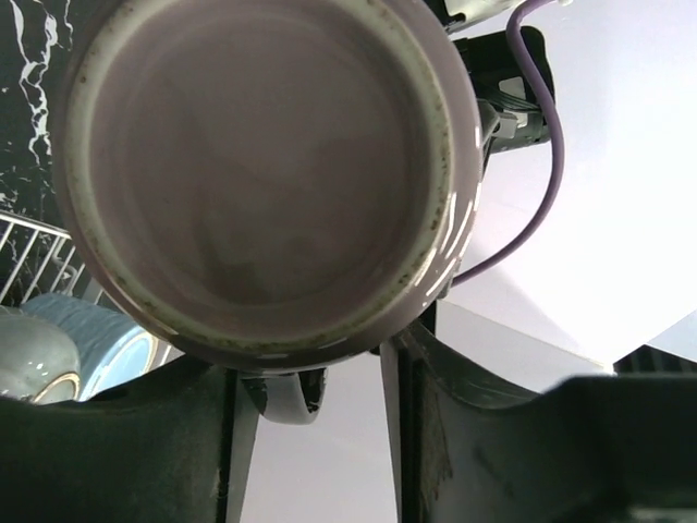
0.06m — is the spot at (149, 182) closer than that to the camera? True or false?
Answer: false
Do you think the spot at (39, 347) or the spot at (285, 76) is closer to the camera?
Answer: spot at (285, 76)
Of the spot at (320, 99) and the spot at (309, 474), which is a longer way from the camera?
Answer: spot at (309, 474)
Identify the one closer to the camera: the spot at (24, 126) or the spot at (205, 396).
Answer: spot at (205, 396)
how far the spot at (24, 126) from the spot at (39, 347)
(in meters)
Answer: 0.18
how far the spot at (205, 396) from the spot at (320, 99)
(in meters)
Answer: 0.06
